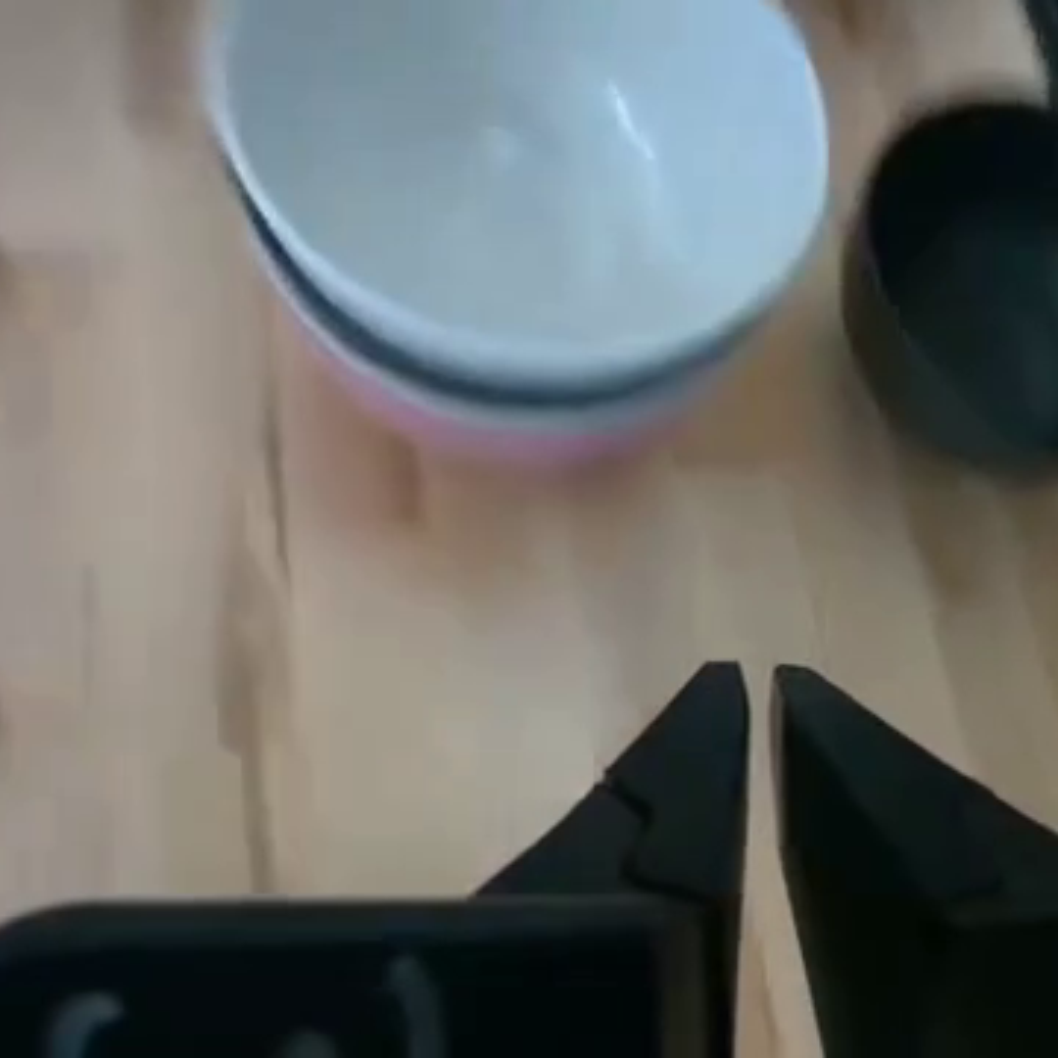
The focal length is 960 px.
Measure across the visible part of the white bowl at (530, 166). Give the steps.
Actual size ≈ 13.9 cm
Opposite edges: (248, 196), (824, 196)
Size in the image = 824 - 248 = 576 px
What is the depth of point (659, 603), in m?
0.330
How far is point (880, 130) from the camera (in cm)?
42.5
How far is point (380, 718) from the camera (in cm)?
29.4
